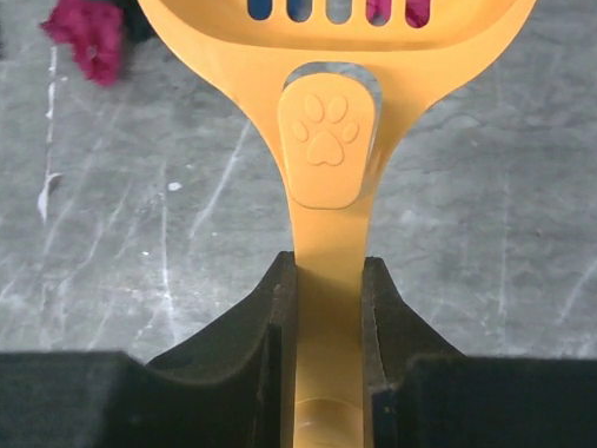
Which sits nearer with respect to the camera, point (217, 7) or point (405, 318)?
point (405, 318)

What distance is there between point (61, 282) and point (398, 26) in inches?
11.44

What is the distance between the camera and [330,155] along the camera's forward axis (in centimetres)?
10.8

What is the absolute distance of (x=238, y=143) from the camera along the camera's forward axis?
1.026ft

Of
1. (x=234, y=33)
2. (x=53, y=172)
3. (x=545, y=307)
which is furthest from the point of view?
(x=53, y=172)

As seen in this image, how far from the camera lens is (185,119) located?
0.318m

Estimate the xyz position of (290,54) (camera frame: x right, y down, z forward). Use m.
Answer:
(-0.002, -0.039, 0.116)

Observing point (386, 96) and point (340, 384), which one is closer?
point (386, 96)

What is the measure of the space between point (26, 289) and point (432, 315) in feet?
0.851

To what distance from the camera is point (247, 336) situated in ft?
0.296

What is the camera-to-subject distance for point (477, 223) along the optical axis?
0.950ft

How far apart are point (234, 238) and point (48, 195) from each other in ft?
0.406

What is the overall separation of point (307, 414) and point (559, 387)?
0.116 m

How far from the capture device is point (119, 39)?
31.4cm

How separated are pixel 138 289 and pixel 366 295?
24.8cm

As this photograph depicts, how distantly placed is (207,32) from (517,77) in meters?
0.218

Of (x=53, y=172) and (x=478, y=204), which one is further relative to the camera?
(x=53, y=172)

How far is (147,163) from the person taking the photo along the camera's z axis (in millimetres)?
325

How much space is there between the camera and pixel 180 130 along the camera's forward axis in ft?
1.047

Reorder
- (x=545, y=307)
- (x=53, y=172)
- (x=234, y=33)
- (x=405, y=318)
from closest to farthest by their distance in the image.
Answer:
(x=405, y=318), (x=234, y=33), (x=545, y=307), (x=53, y=172)

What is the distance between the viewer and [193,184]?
0.321 m

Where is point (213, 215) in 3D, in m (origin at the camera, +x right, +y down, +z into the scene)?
(-0.051, -0.006, 0.320)

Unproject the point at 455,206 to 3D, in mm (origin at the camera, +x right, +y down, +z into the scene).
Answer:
(92, -10, 291)
